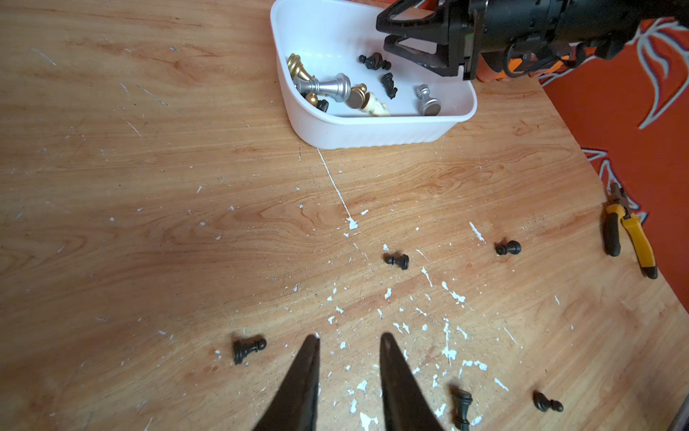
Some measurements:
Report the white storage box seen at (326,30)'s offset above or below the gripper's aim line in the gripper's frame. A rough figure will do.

In the end effector's frame, the vertical correction needed to align with the white storage box seen at (326,30) is 14 cm up.

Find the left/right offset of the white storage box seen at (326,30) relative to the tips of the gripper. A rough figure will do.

Compared with the fingertips, the white storage box seen at (326,30) sits off to the side by 3 cm to the left.

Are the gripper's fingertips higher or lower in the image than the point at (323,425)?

In the image, the gripper's fingertips appear higher than the point at (323,425).

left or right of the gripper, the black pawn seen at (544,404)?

For alignment with the black pawn seen at (544,404), the direction of travel is right.

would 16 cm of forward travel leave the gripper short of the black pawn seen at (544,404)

no

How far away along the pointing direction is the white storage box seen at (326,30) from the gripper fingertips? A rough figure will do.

The along-axis distance from the fingertips to the white storage box seen at (326,30) works out to 30 cm.

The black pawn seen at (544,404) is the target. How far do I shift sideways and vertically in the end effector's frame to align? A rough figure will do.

The sideways and vertical offset from the gripper's axis to the black pawn seen at (544,404) is 20 cm to the right and 20 cm down.

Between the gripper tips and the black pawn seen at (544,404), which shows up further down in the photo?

The black pawn seen at (544,404) is further down in the photo.

